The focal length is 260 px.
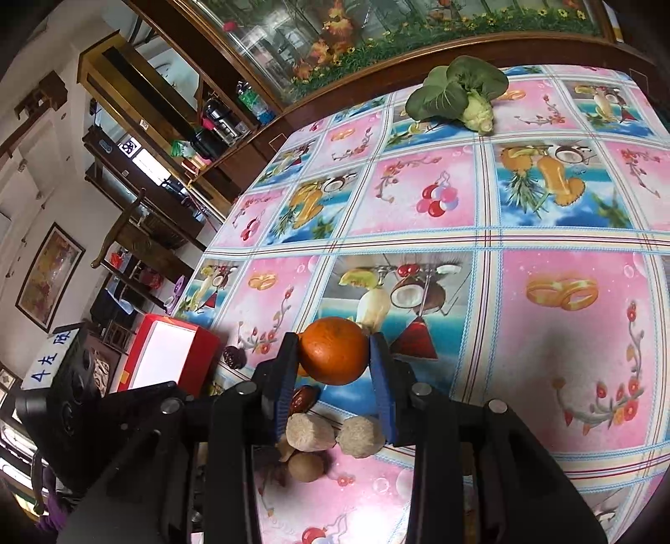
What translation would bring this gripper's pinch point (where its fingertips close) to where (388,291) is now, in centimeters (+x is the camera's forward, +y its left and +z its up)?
(5.9, -4.1, 2.4)

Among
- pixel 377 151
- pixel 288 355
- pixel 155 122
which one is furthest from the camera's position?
pixel 155 122

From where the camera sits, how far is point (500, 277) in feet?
0.47

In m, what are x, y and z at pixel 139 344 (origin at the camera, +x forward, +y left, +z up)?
(0.366, 0.356, -0.126)

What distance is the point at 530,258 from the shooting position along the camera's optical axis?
13.4 cm

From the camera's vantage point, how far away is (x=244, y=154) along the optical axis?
136.8cm

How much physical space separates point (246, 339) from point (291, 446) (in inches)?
5.34

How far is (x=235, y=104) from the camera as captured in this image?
3.959 ft

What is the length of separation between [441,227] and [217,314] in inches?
10.99

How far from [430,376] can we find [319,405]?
7.9cm

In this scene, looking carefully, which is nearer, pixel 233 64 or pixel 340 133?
pixel 340 133

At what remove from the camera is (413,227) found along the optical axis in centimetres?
20.8

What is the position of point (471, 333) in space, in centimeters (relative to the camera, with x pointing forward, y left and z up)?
(13.6, -8.4, -3.5)

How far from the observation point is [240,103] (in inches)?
47.70

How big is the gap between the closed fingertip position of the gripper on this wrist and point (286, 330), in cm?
10.6

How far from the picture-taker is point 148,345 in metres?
0.37

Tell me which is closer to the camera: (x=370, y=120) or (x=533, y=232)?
(x=533, y=232)

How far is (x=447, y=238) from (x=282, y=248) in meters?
0.19

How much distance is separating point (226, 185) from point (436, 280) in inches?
86.71

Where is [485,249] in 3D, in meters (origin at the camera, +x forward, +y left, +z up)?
(0.158, -0.108, 0.019)

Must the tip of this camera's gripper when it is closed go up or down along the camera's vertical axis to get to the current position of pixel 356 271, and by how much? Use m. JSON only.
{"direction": "up", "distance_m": 0.040}

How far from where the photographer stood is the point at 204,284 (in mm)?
372

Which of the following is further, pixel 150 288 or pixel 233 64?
pixel 150 288

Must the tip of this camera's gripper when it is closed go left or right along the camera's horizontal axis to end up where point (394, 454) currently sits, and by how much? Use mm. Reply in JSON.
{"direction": "right", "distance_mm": 35}

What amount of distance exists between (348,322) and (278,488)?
14.1cm

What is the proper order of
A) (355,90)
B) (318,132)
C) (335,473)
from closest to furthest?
(335,473), (318,132), (355,90)

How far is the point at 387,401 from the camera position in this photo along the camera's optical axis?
0.08 meters
